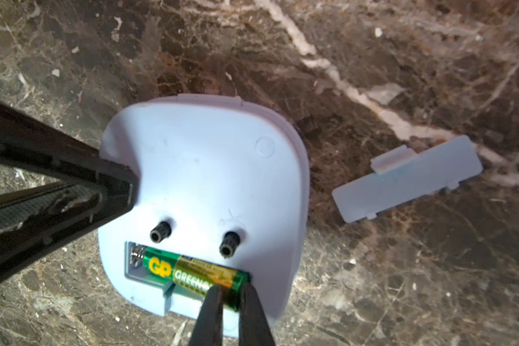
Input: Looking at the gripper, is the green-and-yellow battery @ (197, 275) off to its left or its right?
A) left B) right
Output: A)
